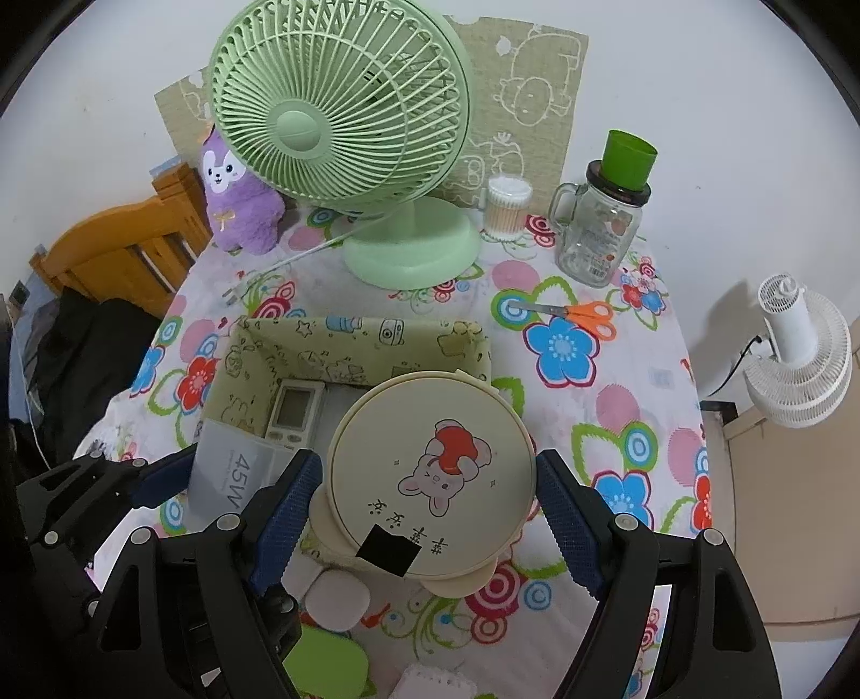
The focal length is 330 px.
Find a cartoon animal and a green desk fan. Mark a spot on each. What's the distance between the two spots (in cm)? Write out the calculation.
Cartoon animal: at (455, 457), depth ≈ 11.1 cm
Green desk fan: at (344, 102), depth ≈ 14.9 cm
Offset across the image ≈ 20.1 cm
Depth offset = 14.9 − 11.1 = 3.8 cm
Distance = √(offset across the image² + depth offset²) = √(20.1² + 3.8²) = 20.5 cm
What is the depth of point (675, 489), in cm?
24.5
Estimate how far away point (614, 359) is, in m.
0.317
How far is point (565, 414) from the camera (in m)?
0.291
